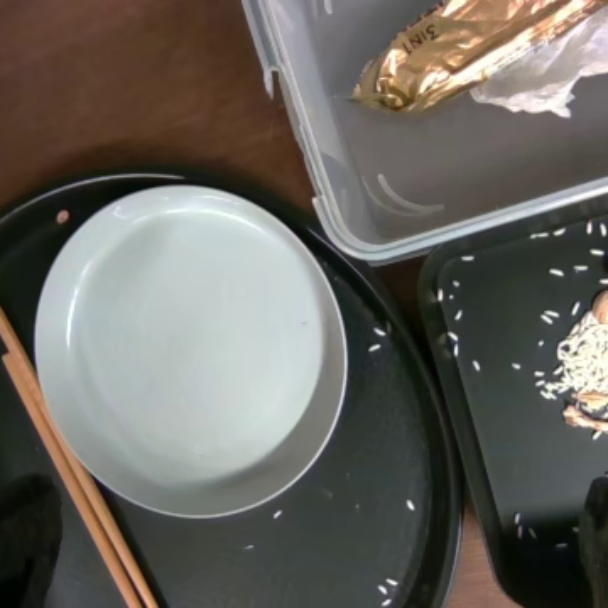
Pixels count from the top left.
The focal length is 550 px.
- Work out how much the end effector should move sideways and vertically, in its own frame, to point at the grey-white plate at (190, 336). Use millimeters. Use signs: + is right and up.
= [-77, -81]
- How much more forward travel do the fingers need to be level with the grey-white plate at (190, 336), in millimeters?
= 212
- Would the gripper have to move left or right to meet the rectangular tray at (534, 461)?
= right
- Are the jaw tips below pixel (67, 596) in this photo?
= no
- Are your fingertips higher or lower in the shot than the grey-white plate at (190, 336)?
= lower
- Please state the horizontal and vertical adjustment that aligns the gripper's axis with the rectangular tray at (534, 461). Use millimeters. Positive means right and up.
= [114, -126]
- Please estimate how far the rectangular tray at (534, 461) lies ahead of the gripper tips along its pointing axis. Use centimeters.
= 15.8
